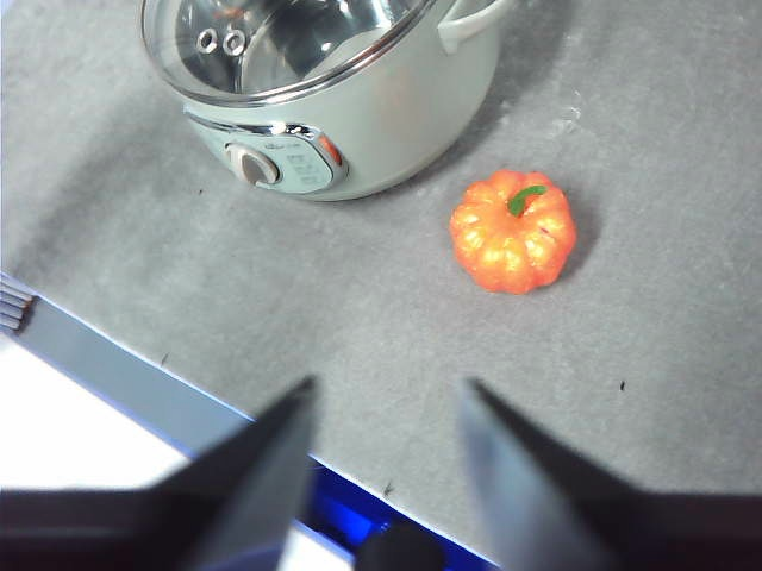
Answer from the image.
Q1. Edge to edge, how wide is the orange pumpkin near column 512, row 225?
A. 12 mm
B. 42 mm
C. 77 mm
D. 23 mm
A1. C

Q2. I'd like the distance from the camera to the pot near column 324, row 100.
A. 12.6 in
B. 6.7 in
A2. A

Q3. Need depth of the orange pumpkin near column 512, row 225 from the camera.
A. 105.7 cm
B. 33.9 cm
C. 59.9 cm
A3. B

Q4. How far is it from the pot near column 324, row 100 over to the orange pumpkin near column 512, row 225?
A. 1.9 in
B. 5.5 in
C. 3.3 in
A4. B

